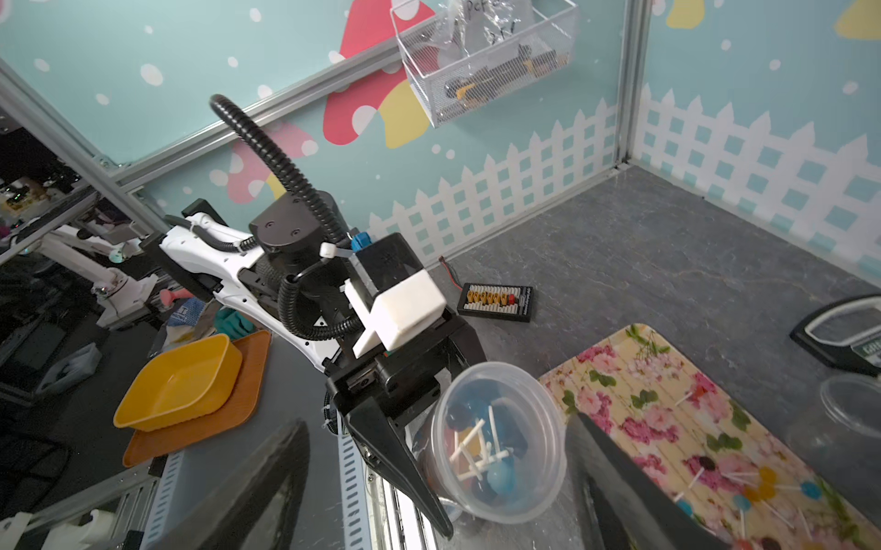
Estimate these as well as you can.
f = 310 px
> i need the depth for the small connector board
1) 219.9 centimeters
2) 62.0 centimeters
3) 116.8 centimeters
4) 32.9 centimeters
2)
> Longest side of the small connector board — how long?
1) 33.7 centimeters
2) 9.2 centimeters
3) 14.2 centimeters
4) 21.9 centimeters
3)
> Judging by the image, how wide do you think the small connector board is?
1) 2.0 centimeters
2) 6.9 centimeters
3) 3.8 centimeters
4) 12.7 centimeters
2)
